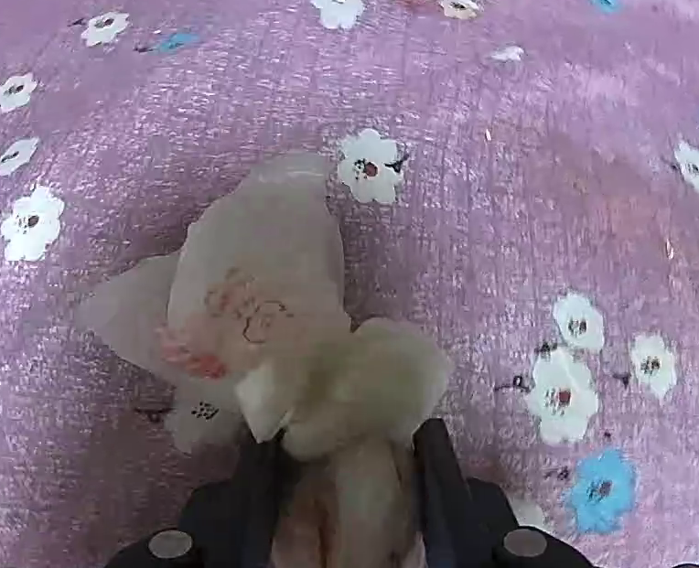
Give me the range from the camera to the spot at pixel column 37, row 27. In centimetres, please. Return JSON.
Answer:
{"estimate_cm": 18.8}
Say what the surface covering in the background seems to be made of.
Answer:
It seems to be made of woven fabric.
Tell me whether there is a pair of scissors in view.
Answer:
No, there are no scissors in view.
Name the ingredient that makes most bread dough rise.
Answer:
Yeast
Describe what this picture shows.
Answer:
Dark gripper jaws hold a crumpled, whitish, thin-looking item with some reddish markings over a purple cloth patterned with white and blue flowers.
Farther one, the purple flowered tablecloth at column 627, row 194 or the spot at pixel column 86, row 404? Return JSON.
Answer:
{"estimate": "purple flowered tablecloth at column 627, row 194"}
